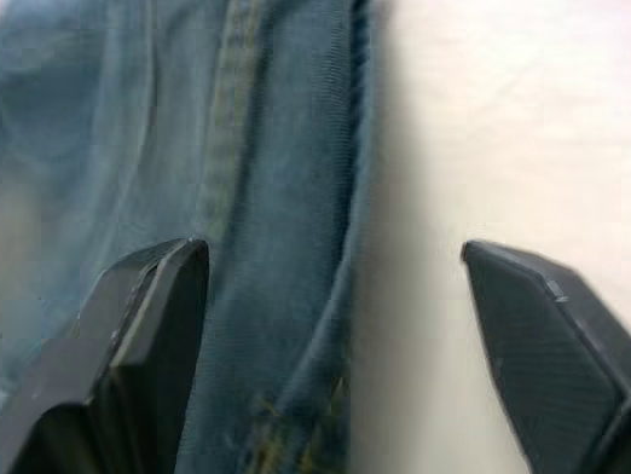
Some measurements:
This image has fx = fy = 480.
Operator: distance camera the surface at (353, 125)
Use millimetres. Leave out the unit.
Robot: 116
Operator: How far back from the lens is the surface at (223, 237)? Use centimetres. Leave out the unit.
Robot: 12.4
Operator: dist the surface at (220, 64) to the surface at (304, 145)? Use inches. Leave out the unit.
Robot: 1.9
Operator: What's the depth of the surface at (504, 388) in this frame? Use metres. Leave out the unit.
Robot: 0.082
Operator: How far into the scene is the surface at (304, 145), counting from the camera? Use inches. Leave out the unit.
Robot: 4.6
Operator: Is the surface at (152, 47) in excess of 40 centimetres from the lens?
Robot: No.
